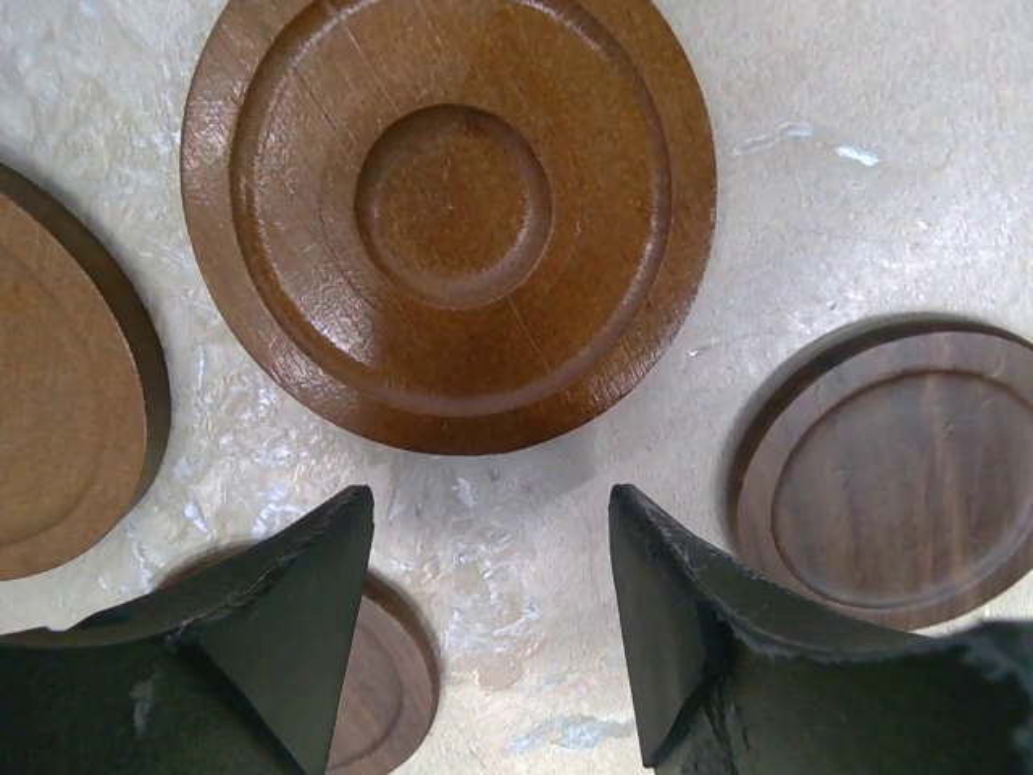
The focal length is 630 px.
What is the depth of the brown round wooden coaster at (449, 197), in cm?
13.1
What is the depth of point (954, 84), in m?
0.130
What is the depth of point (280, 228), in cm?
13.1
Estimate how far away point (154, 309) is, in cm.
14.6
